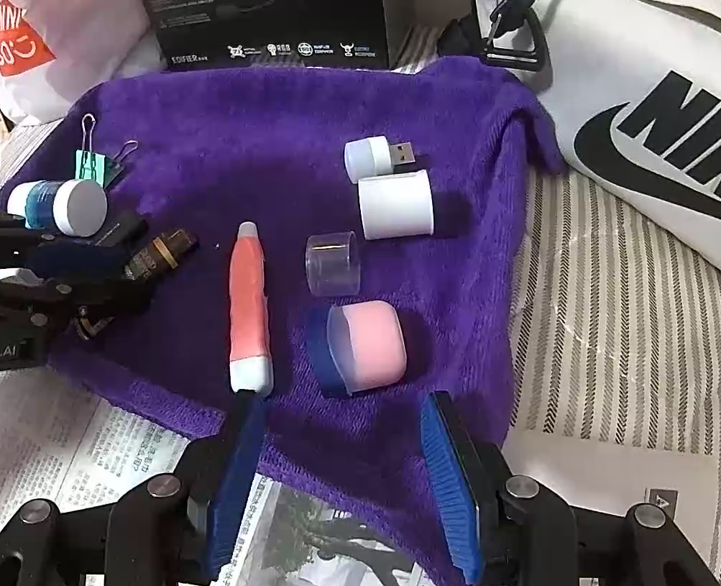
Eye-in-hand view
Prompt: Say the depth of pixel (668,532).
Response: Maybe 0.059 metres.

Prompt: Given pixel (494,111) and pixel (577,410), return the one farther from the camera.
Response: I think pixel (494,111).

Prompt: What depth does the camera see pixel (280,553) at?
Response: 0.142 metres or so.

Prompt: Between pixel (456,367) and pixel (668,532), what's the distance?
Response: About 0.094 metres.

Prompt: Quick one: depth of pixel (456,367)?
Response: Close to 0.148 metres.

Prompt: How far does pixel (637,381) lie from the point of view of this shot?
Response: Maybe 0.160 metres.

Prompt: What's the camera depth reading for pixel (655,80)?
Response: Estimated at 0.139 metres.

